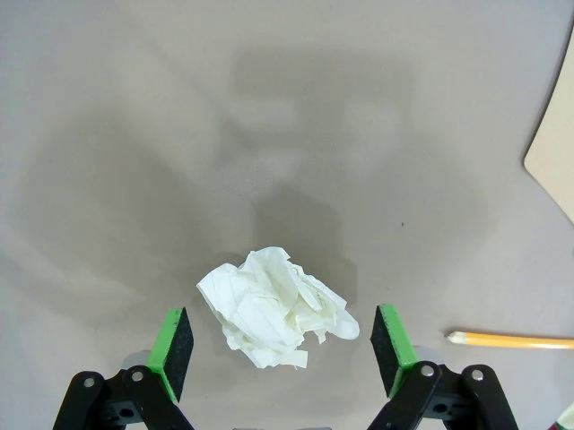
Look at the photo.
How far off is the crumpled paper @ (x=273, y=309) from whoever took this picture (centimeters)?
Somewhere near 12.8cm.
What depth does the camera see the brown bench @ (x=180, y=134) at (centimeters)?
It's 13.3cm away.
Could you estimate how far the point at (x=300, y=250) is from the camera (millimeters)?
It's 149mm away.
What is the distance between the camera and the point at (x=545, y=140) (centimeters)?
13.5cm.
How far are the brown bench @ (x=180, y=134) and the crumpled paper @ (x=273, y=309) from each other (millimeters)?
Roughly 84mm.
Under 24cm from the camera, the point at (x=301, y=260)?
yes
